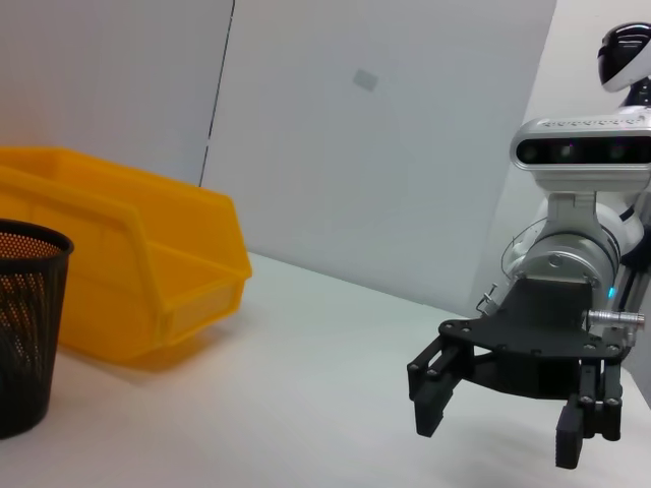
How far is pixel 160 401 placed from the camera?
421 millimetres

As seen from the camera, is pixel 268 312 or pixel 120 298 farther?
pixel 268 312

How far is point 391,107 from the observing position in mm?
805

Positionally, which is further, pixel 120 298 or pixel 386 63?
pixel 386 63

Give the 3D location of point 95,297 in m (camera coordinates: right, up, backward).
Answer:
(-0.159, -0.036, -0.443)

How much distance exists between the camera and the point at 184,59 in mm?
757

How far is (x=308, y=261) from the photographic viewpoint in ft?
2.820

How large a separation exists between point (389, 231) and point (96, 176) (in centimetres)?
39.5

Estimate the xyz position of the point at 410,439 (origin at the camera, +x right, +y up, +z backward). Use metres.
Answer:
(0.066, -0.140, -0.449)

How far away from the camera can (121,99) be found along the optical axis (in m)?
0.665

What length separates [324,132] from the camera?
0.830 metres

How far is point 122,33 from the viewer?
634 millimetres

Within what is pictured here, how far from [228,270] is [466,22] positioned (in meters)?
0.454

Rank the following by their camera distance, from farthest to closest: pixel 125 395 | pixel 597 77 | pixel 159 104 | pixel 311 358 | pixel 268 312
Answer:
pixel 597 77 > pixel 159 104 > pixel 268 312 > pixel 311 358 > pixel 125 395

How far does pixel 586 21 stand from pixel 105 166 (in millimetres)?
2250

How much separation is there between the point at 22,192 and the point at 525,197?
225.8cm

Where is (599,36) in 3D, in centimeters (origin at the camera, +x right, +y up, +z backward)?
(104.3, 78.1, -232.2)

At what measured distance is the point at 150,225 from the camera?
56.6 cm

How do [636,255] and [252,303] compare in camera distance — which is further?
[636,255]

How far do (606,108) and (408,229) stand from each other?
187.0 cm

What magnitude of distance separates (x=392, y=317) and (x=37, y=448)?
0.451 meters

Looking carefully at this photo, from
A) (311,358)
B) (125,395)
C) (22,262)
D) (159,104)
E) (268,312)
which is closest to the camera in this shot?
(22,262)

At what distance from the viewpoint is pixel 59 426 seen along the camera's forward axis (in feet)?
1.205
